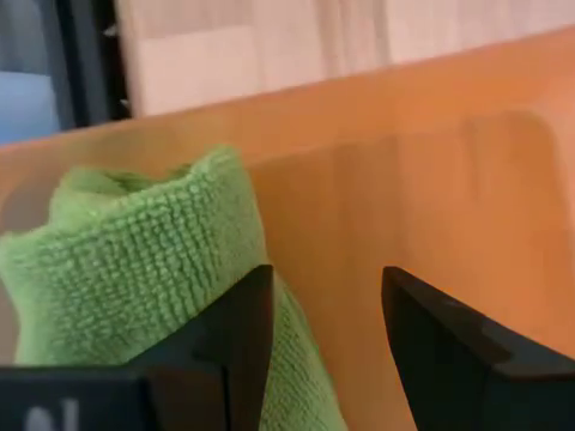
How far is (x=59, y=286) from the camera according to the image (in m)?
0.085

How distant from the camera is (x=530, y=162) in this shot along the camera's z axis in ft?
0.451

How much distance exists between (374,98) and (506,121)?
0.049 metres

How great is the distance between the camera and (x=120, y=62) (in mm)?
141

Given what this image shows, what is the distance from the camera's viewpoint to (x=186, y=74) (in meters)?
0.140

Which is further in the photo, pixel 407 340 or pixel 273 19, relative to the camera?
pixel 273 19

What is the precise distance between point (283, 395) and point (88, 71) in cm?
12.8

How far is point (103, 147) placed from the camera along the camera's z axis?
0.144 meters

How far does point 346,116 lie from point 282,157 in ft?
0.090

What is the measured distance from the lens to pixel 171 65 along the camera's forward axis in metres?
0.140

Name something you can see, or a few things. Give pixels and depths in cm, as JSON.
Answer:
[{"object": "green towel", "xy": [132, 275], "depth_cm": 8.9}]

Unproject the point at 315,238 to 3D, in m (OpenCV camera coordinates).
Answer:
(0.011, 0.009, 0.144)

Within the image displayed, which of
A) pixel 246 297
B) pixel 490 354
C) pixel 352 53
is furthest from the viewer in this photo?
pixel 352 53

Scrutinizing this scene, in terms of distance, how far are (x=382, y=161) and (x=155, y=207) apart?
85mm

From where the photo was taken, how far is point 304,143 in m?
0.141

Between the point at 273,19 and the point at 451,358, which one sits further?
the point at 273,19

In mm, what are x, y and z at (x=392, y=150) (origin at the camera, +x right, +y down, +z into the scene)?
(38, -24, 140)

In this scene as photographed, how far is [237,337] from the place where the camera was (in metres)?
0.067
